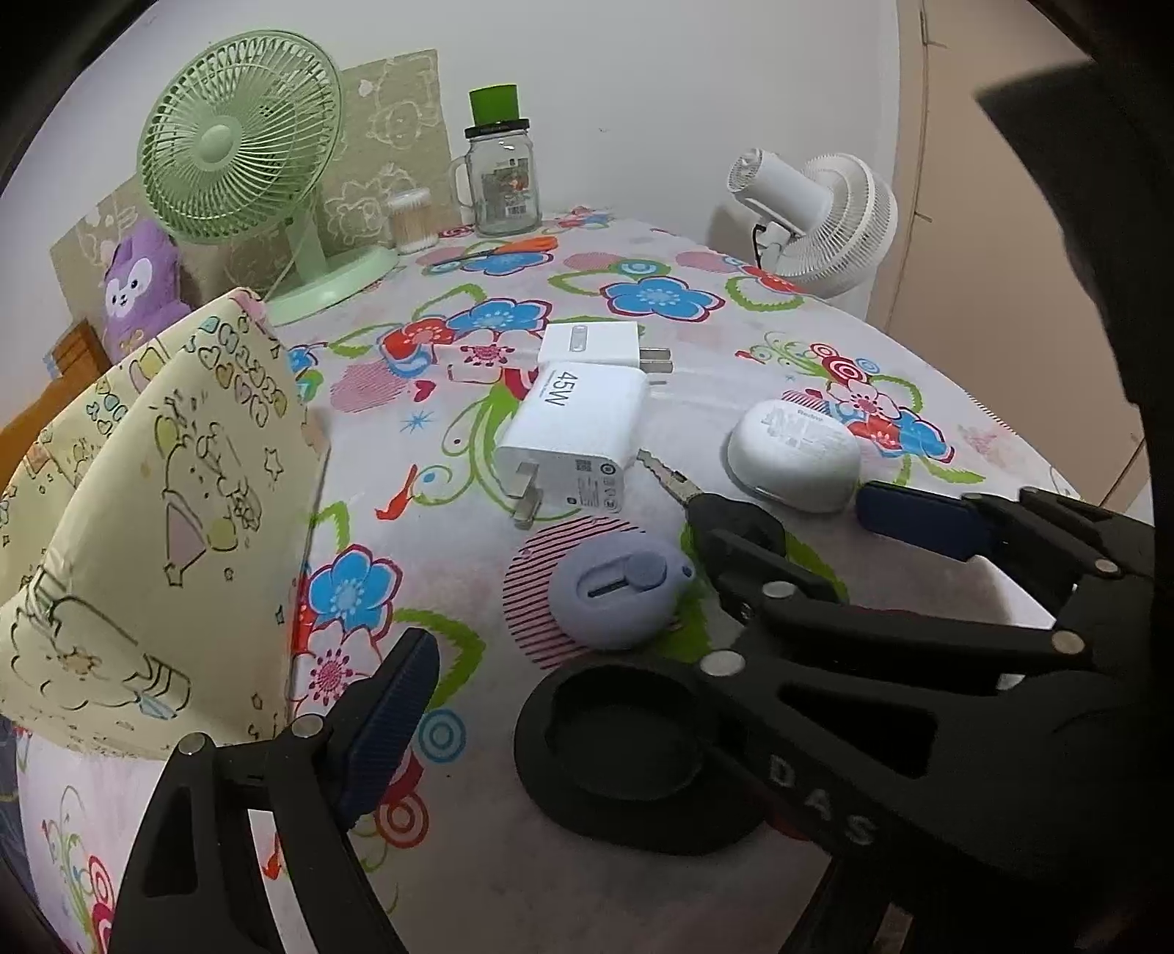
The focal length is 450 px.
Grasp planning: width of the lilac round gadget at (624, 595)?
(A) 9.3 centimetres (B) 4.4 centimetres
B

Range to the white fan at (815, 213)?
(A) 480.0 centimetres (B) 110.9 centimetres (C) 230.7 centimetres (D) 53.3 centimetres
D

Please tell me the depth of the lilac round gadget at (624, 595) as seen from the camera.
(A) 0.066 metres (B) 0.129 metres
B

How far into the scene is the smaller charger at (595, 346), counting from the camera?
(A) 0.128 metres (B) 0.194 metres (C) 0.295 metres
B

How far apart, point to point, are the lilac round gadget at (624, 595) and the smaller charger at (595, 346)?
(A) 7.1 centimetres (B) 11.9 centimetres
B

